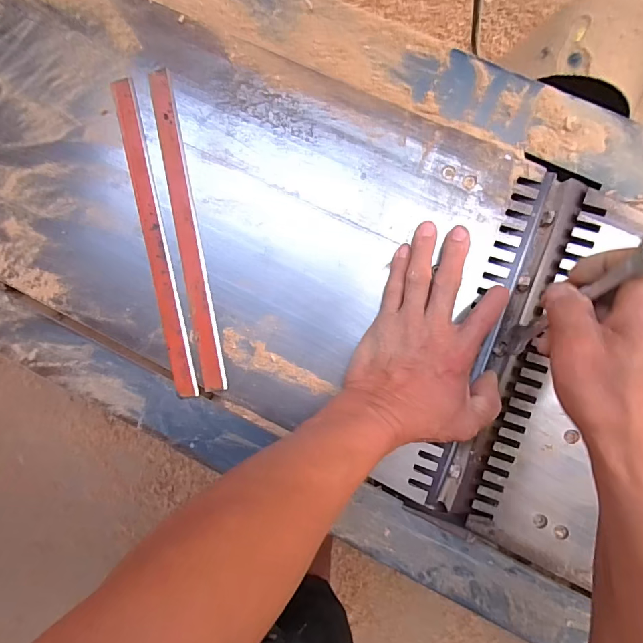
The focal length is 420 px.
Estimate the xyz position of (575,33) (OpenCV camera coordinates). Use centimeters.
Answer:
(20.8, -23.6, 34.3)

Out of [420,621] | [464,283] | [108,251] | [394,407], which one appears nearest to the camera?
[394,407]

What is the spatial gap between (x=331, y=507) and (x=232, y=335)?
0.19 metres

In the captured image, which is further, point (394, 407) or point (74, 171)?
point (74, 171)

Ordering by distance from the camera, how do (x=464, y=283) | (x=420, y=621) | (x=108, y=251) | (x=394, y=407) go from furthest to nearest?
(x=420, y=621), (x=108, y=251), (x=464, y=283), (x=394, y=407)

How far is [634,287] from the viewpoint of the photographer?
0.823 feet

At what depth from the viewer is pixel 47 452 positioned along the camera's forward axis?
1.41 metres

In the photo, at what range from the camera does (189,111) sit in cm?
39.1

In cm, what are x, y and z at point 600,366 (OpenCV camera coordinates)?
(16.0, 2.6, 24.0)

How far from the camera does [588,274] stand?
28.4 centimetres

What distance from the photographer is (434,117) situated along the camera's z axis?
1.187 ft

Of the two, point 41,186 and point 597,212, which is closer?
point 597,212

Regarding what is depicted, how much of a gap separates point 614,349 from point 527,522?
0.21 meters

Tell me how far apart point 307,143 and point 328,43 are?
89mm

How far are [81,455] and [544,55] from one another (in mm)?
1539

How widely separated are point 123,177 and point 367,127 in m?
0.23

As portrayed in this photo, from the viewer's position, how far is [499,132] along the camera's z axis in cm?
35.9

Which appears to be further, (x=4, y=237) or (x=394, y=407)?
(x=4, y=237)

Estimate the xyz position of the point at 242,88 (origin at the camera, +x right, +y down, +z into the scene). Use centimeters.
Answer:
(-7.2, -21.3, 38.4)

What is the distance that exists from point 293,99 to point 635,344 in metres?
0.33

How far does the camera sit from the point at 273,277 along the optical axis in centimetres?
39.0

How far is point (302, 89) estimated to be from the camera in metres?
0.38

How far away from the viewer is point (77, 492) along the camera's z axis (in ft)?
4.62
